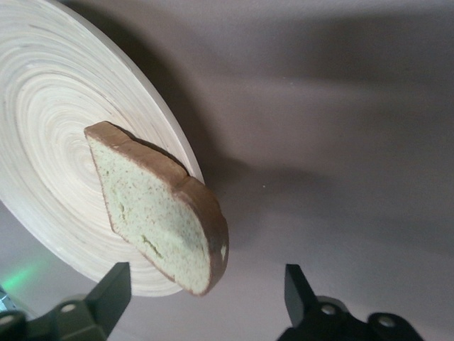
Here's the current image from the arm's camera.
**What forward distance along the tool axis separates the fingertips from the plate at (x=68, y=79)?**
About 3.0 inches, forward only.

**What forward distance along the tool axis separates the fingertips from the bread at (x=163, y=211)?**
About 1.4 inches, forward only.

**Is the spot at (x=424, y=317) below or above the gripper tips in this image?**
In the image, the spot at (x=424, y=317) is below the gripper tips.

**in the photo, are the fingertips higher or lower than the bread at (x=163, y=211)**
The fingertips are lower in the photo.

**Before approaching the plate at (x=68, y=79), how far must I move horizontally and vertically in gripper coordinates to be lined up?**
It's 4.7 inches left and 5.0 inches up.

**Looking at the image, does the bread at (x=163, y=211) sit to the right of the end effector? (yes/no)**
No.

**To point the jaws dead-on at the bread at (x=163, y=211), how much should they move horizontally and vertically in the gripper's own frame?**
Shift 1.4 inches left and 1.1 inches up.

